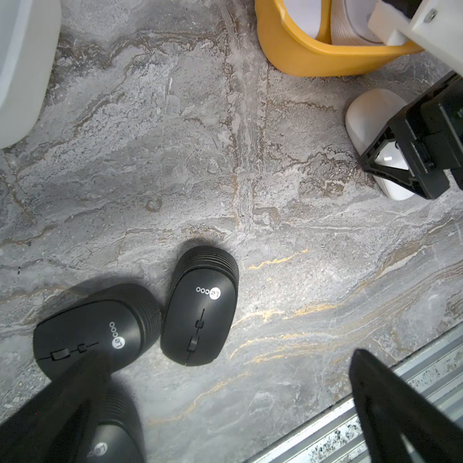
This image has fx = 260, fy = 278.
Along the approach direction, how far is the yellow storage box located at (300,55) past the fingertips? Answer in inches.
6.9 in
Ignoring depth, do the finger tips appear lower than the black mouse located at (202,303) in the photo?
yes
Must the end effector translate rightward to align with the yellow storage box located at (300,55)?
yes
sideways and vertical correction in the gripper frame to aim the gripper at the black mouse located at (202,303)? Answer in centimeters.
left: 2.3 cm and down: 6.1 cm
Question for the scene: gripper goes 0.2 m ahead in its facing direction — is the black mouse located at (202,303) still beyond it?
no
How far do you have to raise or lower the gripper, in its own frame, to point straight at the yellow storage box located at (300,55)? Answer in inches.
up: 4.2 in
